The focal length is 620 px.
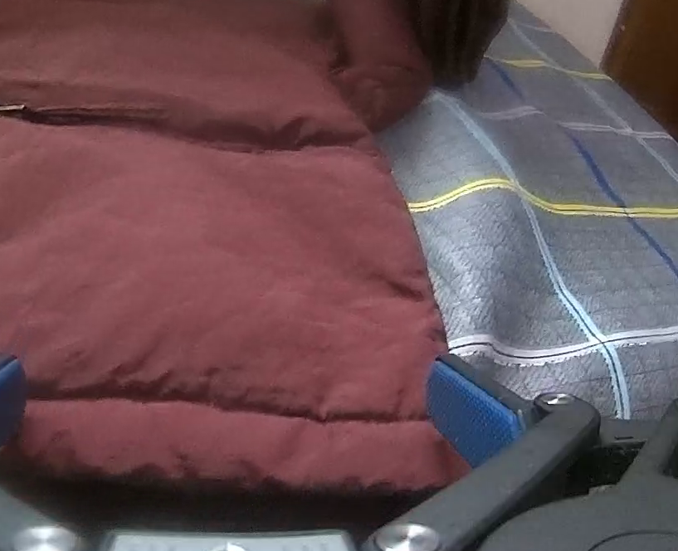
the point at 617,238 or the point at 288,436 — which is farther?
the point at 617,238

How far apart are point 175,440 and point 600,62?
3.175 feet

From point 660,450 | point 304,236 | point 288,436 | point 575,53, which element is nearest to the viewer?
point 660,450

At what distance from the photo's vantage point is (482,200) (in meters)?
0.312

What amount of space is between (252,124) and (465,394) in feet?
0.656

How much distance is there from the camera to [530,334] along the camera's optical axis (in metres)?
0.259

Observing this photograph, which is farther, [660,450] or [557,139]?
[557,139]

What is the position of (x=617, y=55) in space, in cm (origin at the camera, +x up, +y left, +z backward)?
(34.4, -46.9, -90.0)

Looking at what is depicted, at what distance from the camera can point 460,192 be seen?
1.042 feet

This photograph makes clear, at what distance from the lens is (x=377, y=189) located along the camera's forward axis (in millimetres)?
257

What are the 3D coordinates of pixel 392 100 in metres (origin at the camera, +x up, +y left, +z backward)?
(0.102, -0.033, -0.355)

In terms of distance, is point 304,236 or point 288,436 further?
point 304,236

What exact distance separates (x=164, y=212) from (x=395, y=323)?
0.289 ft

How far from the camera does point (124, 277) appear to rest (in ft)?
0.596

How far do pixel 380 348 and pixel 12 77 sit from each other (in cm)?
21.8

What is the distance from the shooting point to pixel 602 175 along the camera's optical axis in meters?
0.395

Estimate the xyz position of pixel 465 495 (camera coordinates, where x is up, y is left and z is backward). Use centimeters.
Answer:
(-2.6, -1.6, -6.9)

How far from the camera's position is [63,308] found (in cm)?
16.6

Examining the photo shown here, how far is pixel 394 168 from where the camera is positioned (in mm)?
330

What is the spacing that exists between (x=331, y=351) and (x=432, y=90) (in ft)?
0.915

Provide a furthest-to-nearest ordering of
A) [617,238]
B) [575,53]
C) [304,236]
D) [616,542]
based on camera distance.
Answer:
[575,53] > [617,238] > [304,236] > [616,542]

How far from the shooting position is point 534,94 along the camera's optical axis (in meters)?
0.469

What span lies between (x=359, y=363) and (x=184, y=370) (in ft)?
0.166
